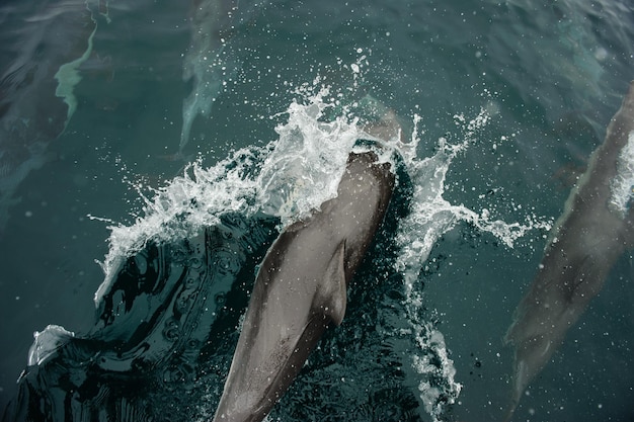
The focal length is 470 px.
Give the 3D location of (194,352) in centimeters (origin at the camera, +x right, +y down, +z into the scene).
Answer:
(-148, 172, 569)

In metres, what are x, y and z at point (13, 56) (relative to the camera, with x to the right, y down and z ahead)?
(-5.17, -2.64, 8.00)

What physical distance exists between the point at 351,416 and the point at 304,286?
5.44 feet

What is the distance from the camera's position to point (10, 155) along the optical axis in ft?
23.1

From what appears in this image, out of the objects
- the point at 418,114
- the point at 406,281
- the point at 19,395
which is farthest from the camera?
the point at 418,114

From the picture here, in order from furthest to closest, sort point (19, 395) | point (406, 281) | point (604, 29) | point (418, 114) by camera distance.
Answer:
point (604, 29) > point (418, 114) > point (406, 281) > point (19, 395)

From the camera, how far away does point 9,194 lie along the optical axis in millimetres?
6719

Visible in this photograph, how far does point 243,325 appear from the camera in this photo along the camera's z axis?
5.60m

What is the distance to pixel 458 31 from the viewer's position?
8.98 metres

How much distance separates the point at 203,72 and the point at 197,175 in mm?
2125

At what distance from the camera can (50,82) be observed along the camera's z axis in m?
7.70

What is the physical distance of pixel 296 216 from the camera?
20.6 ft

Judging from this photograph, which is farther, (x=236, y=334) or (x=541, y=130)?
(x=541, y=130)

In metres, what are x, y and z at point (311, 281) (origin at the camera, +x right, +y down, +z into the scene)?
(-0.06, 0.82, 5.45)

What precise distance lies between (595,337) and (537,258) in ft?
4.32

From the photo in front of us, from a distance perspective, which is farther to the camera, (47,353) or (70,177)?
(70,177)

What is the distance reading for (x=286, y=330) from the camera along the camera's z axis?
529 centimetres

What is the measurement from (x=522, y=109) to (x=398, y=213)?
332 cm

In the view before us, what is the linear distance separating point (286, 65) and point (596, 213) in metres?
5.68

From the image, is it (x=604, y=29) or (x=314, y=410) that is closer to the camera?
(x=314, y=410)

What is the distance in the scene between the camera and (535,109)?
27.5ft

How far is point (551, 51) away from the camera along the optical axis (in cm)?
928

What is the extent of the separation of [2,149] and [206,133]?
306 centimetres
